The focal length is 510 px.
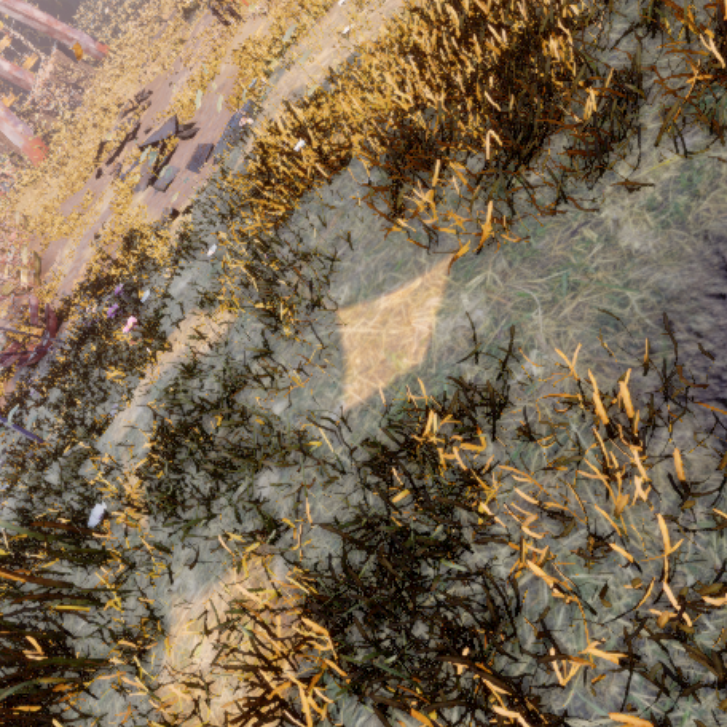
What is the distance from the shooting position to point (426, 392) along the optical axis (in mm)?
4132

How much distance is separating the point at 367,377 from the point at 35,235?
31.6m

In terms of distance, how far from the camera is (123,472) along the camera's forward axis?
629 cm

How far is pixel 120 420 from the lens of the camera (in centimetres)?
768

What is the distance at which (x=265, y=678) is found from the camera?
136 inches

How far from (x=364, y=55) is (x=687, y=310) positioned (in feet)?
22.7

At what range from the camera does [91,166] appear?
2673cm

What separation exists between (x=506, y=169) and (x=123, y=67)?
41.0 meters

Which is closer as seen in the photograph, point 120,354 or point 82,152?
point 120,354

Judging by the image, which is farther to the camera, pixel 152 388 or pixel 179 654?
pixel 152 388

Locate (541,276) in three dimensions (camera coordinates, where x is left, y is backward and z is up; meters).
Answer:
(-1.40, -3.92, 0.69)

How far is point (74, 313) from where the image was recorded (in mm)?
16429

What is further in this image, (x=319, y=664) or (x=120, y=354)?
(x=120, y=354)

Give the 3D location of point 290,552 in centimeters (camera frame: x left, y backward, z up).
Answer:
(59, -432, -156)

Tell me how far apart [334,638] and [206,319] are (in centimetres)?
504

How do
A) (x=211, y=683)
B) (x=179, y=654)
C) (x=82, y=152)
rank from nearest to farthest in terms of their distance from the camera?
(x=211, y=683), (x=179, y=654), (x=82, y=152)

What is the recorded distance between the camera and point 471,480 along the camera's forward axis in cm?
325

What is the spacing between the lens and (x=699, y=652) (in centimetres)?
206

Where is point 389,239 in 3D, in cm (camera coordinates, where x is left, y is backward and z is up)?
(-29, -538, 132)

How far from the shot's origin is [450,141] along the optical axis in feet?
16.8

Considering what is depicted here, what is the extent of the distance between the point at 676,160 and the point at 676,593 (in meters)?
2.96

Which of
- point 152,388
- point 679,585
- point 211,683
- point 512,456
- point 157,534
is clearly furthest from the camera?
point 152,388

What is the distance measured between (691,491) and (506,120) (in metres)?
3.45
